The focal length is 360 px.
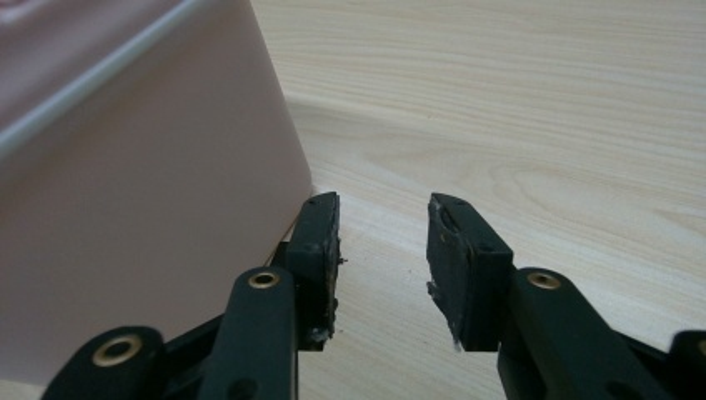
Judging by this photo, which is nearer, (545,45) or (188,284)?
(188,284)

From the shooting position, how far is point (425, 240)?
0.641 feet

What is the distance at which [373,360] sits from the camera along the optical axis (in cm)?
16.4

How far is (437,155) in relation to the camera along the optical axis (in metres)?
0.229

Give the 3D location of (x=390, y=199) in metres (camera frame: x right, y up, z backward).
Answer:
(0.023, 0.000, -0.215)

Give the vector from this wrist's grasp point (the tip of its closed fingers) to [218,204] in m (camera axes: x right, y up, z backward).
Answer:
(-0.064, 0.005, -0.037)

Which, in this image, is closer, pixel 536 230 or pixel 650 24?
pixel 536 230

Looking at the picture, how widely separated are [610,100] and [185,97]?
25.1cm

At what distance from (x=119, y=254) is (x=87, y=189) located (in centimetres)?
2.5

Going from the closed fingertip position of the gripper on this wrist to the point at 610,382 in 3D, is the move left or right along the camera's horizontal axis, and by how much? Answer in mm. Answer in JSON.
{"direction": "right", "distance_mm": 25}

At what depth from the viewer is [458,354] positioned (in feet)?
0.524

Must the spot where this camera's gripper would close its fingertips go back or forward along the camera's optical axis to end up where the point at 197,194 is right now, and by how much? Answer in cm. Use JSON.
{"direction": "forward", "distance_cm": 2.5}

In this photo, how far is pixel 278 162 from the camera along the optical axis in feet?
0.590

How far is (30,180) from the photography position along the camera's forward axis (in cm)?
8.8

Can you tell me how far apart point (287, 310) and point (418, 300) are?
0.418ft

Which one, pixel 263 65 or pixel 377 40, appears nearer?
pixel 263 65

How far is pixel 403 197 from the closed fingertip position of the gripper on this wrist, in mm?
105

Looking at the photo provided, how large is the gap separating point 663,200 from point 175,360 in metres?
0.231

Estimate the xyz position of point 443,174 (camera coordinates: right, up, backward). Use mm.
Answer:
(56, 15, -220)

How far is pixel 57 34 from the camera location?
88 millimetres

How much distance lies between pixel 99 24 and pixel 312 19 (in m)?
0.301

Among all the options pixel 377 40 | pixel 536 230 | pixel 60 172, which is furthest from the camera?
pixel 377 40

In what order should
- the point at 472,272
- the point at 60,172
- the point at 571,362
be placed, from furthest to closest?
the point at 60,172, the point at 472,272, the point at 571,362

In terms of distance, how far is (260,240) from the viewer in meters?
0.186

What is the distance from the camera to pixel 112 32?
0.316 ft

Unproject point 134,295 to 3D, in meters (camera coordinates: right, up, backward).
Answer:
(-0.076, -0.033, -0.125)

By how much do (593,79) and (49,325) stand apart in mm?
314
